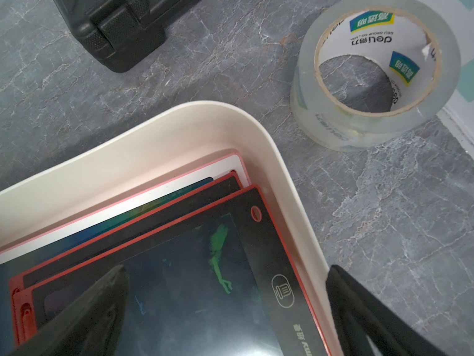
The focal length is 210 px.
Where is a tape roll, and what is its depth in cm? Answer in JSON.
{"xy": [387, 28], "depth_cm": 16.4}
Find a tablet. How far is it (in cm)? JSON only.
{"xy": [225, 185], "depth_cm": 16.8}
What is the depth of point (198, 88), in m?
0.221
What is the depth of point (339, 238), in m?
0.173
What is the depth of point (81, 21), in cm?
18.1
